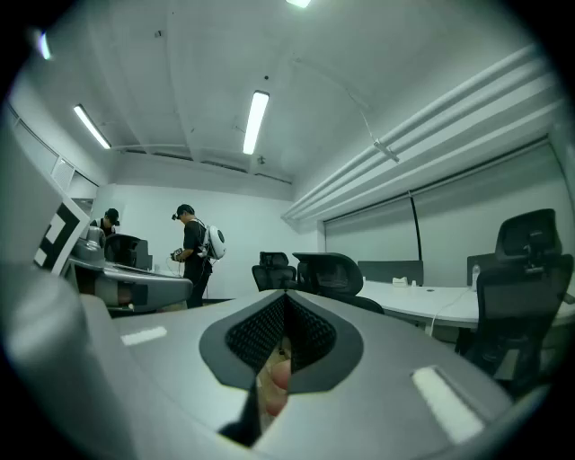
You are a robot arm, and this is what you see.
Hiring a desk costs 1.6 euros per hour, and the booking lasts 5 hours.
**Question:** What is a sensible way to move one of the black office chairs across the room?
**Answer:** Push it gently by its backrest.

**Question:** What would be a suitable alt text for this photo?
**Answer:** A fisheye view from a gripper in a white-walled office, with people in dark clothes standing at the left and black chairs by a long white desk.

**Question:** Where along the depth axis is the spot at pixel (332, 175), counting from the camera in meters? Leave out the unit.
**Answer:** 1.54

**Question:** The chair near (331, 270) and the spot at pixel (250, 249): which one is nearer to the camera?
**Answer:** chair near (331, 270)

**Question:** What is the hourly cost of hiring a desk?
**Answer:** Hiring a desk costs 1.6 euros per hour.

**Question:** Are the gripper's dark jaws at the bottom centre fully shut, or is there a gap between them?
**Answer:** They are not fully shut, as a gap can be seen between them.

